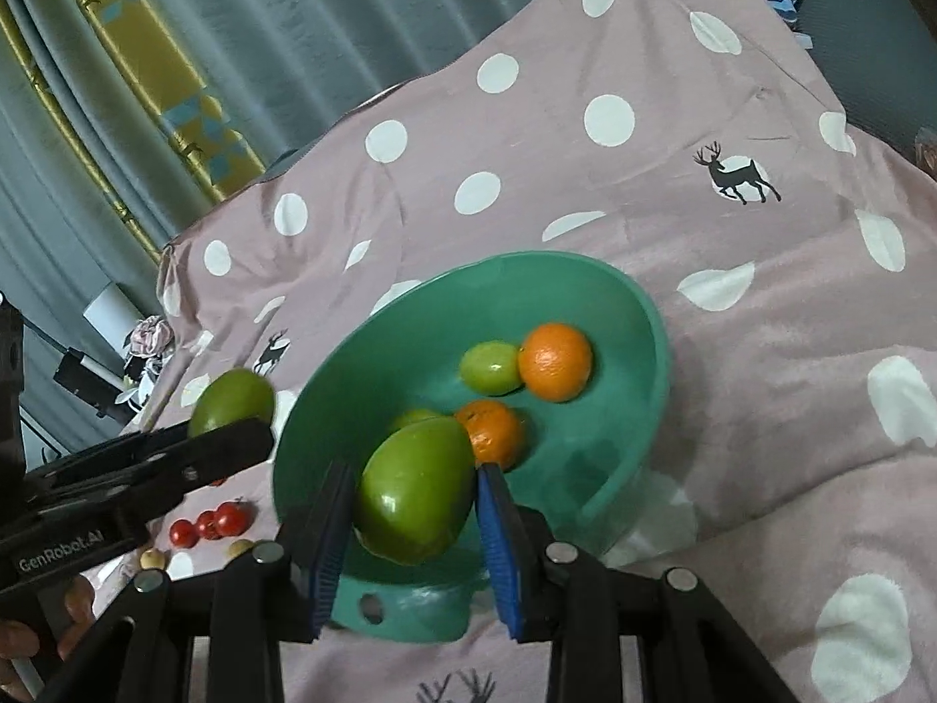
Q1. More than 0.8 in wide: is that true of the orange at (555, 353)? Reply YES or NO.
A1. YES

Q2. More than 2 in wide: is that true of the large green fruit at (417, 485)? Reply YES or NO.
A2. NO

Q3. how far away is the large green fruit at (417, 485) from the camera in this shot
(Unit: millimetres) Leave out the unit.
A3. 103

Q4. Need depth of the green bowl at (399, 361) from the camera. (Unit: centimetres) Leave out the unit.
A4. 28.4

